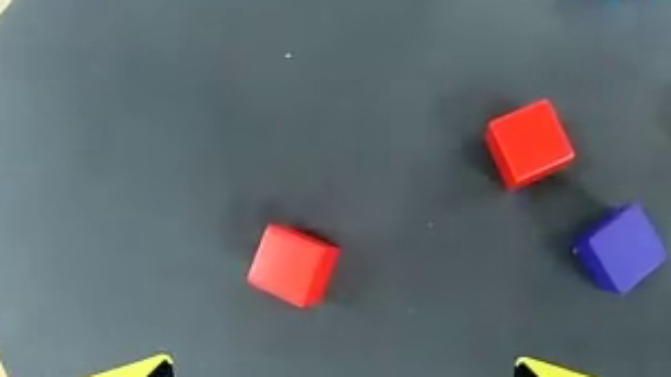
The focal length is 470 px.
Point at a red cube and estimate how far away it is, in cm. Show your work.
Position in the image: (290, 263)
Opposite edges: (280, 301), (305, 235)
Apparent span = √((305 - 280)² + (301 - 235)²) = 71 px
Physical span ≈ 3.3 cm
Distance from the camera = focal length · physical span / apparent span = 470 · 3.3 / 71 = 21.8 cm
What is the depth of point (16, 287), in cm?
28.8
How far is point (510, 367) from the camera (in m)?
0.208
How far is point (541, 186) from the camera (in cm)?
21.6
